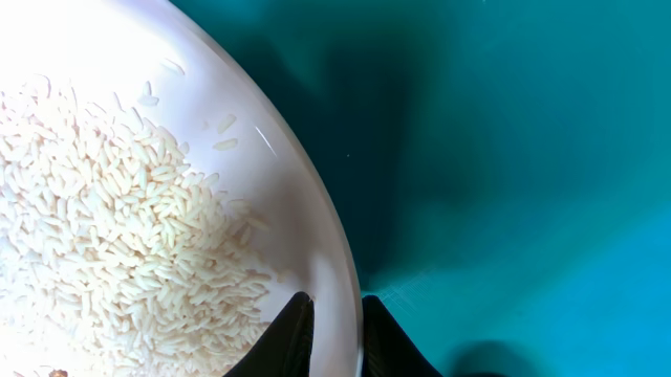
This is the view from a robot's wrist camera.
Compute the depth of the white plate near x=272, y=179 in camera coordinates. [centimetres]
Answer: 9.2 centimetres, roughly.
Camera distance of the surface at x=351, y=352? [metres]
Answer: Looks like 0.096 metres.
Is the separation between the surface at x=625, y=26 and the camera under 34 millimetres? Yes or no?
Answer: no
